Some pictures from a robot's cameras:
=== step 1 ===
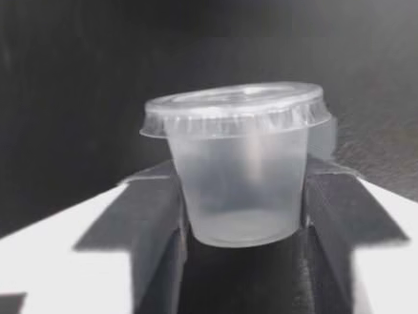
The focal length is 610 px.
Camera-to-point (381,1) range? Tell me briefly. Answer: Roughly 18.3 centimeters.
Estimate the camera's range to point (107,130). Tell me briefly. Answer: Roughly 16.5 centimeters.
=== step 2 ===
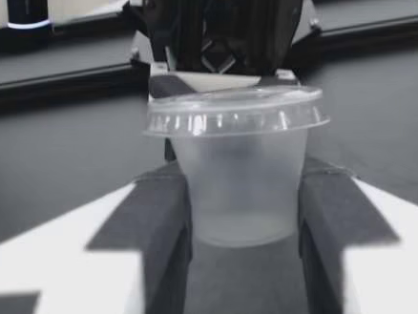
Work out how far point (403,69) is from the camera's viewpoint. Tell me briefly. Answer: Roughly 54.0 centimeters.
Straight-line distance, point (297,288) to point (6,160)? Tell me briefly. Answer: Around 30.8 centimeters, point to point.
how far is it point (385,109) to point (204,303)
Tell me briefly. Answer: About 23.3 centimeters apart.
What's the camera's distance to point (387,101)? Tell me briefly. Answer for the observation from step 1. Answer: That's 18.0 centimeters.
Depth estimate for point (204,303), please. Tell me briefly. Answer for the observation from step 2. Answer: Maybe 36.1 centimeters.
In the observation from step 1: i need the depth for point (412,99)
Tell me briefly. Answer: Maybe 18.1 centimeters.
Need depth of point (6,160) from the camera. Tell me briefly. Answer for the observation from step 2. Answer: Roughly 54.7 centimeters from the viewpoint.
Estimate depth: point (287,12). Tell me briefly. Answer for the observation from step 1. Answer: Roughly 17.7 centimeters from the viewpoint.
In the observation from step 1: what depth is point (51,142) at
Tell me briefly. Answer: Point (51,142) sits about 16.2 centimeters away.
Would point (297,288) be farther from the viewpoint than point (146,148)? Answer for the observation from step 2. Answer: No
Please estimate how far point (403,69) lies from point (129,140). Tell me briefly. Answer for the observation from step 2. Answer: 25.3 centimeters
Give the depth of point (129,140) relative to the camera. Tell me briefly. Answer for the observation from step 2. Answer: That's 53.3 centimeters.
